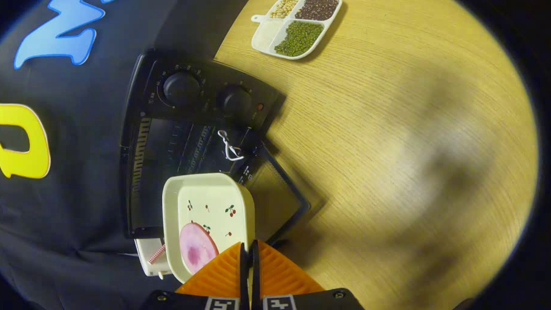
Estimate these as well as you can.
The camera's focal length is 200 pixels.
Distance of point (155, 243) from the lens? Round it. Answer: 0.34m
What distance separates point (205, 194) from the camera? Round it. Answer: 0.19m
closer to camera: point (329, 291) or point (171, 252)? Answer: point (329, 291)
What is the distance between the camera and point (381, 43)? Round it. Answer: 0.16m
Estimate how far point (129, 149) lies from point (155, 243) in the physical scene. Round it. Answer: 0.32m
